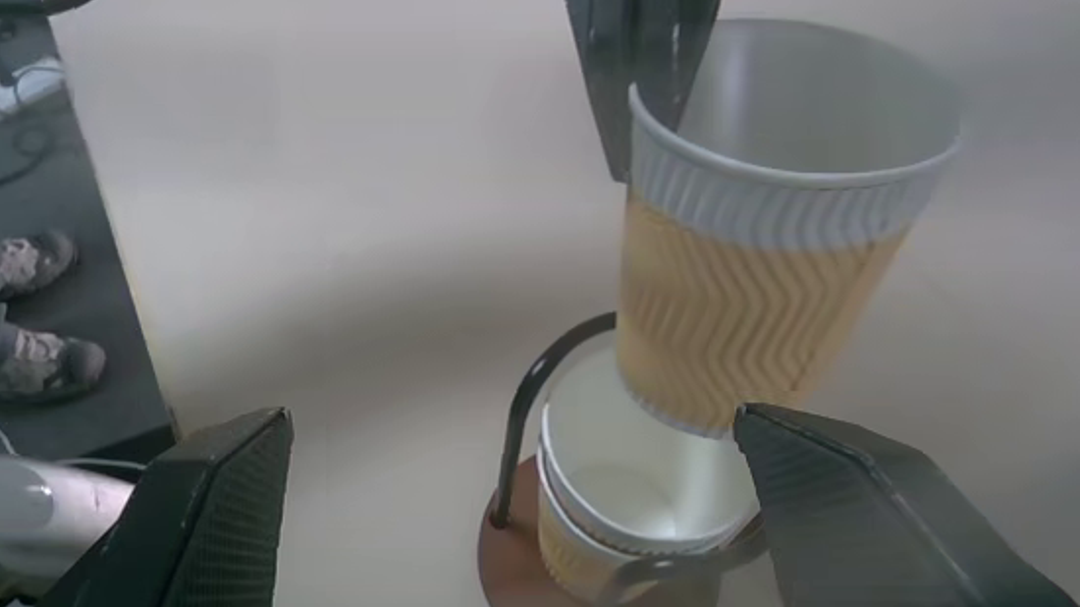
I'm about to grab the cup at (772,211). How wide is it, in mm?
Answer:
From the image, the width of the cup at (772,211) is estimated at 63 mm.
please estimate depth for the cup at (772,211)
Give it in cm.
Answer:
The cup at (772,211) lies at roughly 15.2 cm from the camera.
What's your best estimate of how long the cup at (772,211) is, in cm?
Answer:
Physically, the cup at (772,211) is about 10.1 cm in length.
